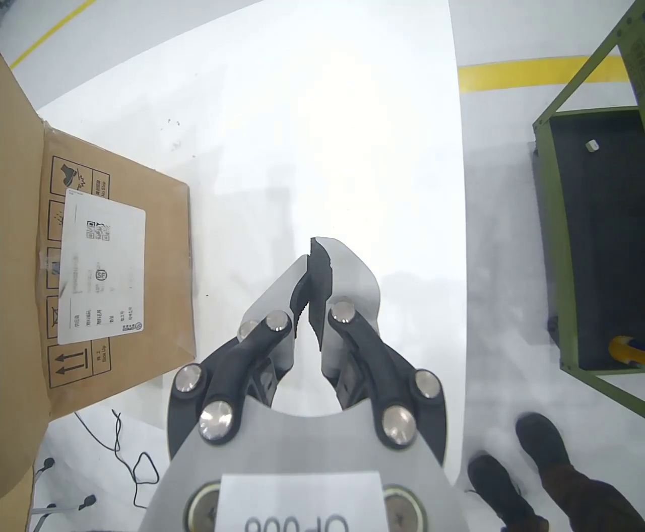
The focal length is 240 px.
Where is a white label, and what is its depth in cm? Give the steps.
Position in the image: (104, 233)
Edges: (100, 338), (103, 198)
Size in pixels = sqrt((103 - 100)^2 + (338 - 198)^2) = 140 px
True size ≈ 13.0 cm
Distance = focal length * true size / size in pixels = 240 * 13.0 / 140 = 22.3 cm
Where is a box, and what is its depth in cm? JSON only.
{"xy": [48, 379], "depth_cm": 16.9}
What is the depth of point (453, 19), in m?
0.778
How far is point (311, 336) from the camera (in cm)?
26.0
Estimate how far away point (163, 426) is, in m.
0.322
